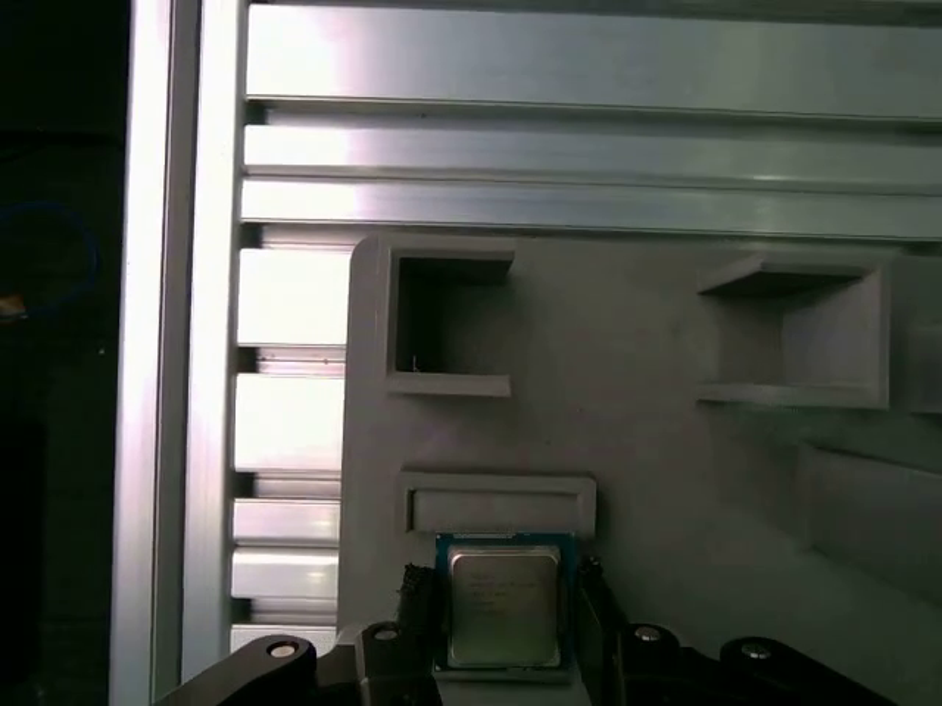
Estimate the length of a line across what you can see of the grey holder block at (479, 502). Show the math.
Actual span ~ 5.7 cm
Opposite edges: (400, 500), (595, 506)
Apparent span = sqrt((595 - 400)**2 + (506 - 500)**2) = 195 px
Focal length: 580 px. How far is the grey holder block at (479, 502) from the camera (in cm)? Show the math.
Depth = focal length * actual span / apparent span = 580 * 5.7 / 195 = 17.0 cm
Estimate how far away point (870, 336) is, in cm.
14.4
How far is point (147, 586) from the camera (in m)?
0.185
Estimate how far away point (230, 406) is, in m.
0.186
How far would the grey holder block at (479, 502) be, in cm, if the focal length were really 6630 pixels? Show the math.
Depth = focal length * actual span / apparent span = 6630 * 5.7 / 195 = 193.8 cm
